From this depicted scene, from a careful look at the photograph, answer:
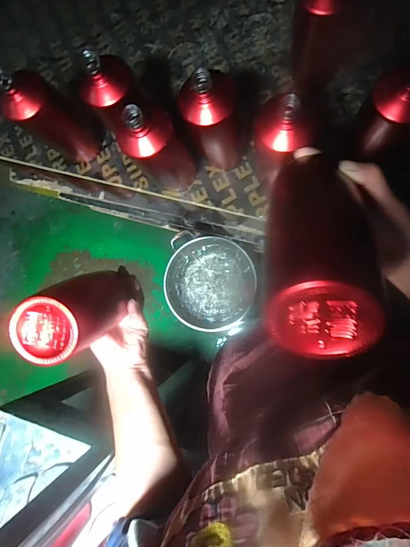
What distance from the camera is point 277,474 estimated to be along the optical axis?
9.04 inches

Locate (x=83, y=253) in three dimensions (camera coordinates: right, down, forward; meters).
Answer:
(-0.552, -0.094, 1.501)

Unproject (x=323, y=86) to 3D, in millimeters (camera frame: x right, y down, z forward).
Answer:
(211, -333, 549)

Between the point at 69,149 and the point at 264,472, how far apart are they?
61.3 cm

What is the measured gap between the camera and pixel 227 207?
1.917ft

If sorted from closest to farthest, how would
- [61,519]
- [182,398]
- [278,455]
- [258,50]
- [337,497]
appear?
[337,497]
[278,455]
[61,519]
[258,50]
[182,398]

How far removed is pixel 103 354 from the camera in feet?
1.541

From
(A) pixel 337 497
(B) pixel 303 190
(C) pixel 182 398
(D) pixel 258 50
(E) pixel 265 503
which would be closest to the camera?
(A) pixel 337 497

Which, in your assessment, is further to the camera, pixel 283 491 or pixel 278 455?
pixel 278 455

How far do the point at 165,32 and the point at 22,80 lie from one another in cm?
31.7

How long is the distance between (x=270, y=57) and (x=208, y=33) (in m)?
0.133

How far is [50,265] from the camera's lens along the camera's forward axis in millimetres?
1526

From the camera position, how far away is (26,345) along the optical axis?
1.111 ft

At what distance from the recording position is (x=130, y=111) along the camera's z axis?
1.295 ft

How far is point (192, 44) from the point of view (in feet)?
1.989

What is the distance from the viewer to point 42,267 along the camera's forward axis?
5.068 feet

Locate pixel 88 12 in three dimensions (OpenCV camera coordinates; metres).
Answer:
(-0.239, -0.539, 0.650)

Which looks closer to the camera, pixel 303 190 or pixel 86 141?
pixel 303 190

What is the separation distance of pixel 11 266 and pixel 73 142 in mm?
1193

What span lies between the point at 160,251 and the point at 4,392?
0.964 m

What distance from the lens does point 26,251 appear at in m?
1.573

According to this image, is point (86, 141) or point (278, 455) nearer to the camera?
point (278, 455)

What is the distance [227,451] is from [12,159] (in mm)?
698
